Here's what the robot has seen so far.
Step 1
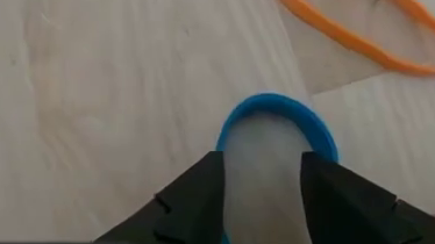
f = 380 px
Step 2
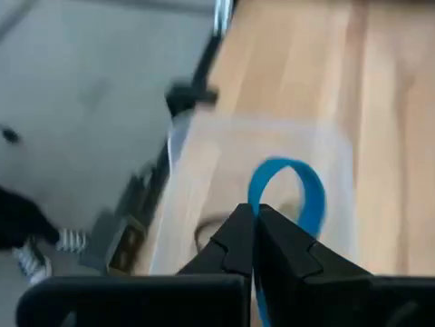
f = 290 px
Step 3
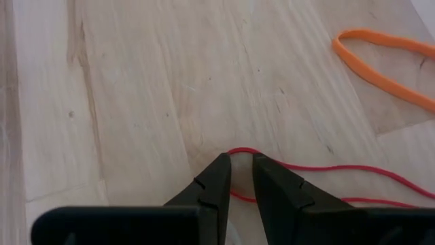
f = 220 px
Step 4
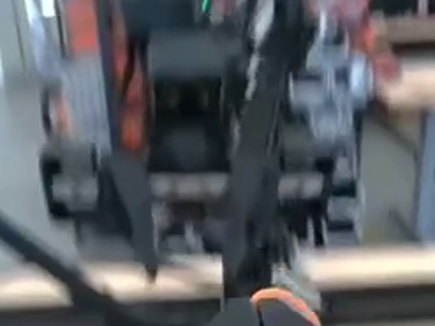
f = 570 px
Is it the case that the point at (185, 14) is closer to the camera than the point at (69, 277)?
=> Yes.
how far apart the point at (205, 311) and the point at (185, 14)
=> ~14.8 inches.
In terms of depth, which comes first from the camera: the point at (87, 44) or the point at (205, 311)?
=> The point at (205, 311).
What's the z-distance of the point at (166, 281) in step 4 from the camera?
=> ~28.3 inches.
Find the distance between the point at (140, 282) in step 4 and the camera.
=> ~28.2 inches.
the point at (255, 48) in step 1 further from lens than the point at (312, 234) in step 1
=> Yes.
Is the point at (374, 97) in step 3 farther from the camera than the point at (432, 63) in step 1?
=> No.
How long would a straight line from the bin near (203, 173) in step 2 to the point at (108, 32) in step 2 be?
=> ~62.0 inches.
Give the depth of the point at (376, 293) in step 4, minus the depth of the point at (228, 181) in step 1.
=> 21.7 inches.
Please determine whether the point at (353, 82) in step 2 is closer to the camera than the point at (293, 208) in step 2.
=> No.
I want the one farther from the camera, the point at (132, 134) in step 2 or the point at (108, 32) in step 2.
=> The point at (108, 32) in step 2.
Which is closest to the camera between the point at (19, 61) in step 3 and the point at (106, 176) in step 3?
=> The point at (106, 176) in step 3.
